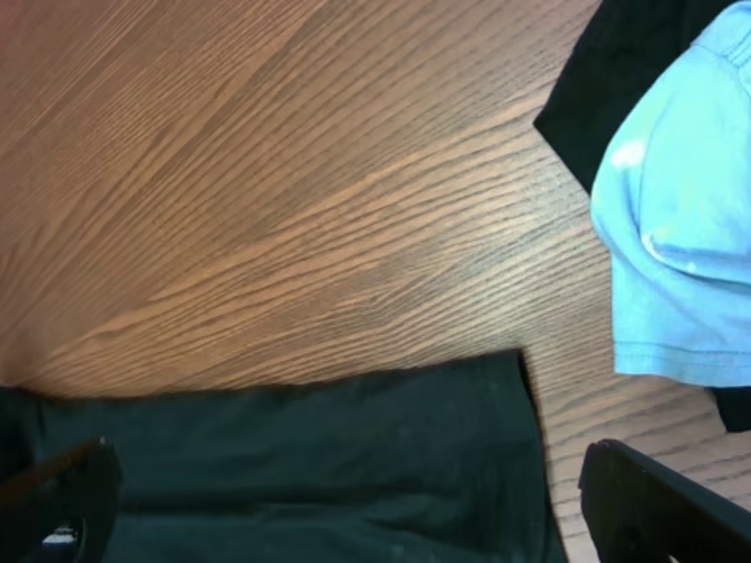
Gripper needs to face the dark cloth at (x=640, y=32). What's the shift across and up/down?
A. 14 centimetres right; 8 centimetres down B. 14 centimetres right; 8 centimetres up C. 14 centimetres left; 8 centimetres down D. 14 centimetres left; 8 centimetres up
B
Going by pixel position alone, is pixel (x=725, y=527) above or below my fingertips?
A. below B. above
A
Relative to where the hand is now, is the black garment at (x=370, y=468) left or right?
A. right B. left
A
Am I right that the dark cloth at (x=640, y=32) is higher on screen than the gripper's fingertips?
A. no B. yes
B
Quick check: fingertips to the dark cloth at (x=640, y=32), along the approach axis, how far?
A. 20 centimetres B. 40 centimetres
A
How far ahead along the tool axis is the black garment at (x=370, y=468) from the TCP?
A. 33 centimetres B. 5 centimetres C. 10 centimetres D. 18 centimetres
D
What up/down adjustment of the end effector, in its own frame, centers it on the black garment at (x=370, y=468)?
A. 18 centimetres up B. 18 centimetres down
B
